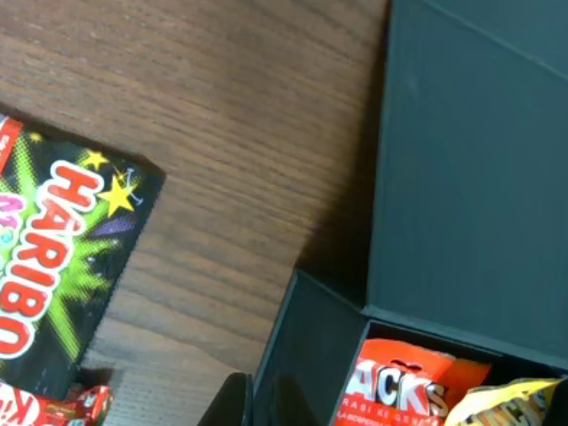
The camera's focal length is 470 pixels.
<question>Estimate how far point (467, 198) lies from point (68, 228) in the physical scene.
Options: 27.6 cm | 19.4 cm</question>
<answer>19.4 cm</answer>
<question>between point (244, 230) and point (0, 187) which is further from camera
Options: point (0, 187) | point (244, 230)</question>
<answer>point (244, 230)</answer>
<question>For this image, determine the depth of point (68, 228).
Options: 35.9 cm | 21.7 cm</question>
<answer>21.7 cm</answer>
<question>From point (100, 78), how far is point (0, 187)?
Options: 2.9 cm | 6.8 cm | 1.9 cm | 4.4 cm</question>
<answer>6.8 cm</answer>
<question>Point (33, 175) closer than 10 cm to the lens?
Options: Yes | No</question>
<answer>No</answer>
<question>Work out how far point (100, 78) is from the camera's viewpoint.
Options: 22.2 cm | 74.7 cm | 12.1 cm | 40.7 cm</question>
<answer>22.2 cm</answer>
